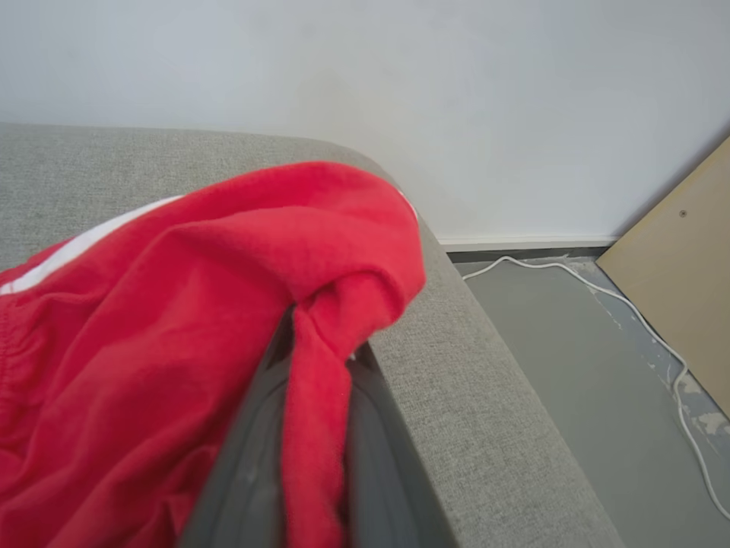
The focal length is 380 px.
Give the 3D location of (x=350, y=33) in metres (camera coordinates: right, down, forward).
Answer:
(-0.016, -0.245, 0.399)

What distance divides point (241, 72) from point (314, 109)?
0.290 ft

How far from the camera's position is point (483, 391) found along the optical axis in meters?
0.188

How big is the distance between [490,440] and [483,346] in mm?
56

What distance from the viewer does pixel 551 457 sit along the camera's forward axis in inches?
6.93

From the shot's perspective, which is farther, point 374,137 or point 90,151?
point 374,137

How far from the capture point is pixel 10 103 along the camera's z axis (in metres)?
0.336

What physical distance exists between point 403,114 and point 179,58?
25.7 cm

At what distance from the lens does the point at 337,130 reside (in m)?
0.470

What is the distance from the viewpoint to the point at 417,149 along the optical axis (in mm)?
524

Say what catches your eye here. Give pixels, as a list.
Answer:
- white cable (636, 310)

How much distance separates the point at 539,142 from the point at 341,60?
32.9 centimetres

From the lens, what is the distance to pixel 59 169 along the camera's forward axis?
16.9 cm

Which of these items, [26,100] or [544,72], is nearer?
[26,100]

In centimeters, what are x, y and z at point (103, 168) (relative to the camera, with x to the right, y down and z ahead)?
(-13.1, -5.3, 18.0)

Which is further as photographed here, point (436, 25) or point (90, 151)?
point (436, 25)

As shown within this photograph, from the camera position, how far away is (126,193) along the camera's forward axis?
175 millimetres

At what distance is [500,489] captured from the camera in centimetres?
15.5
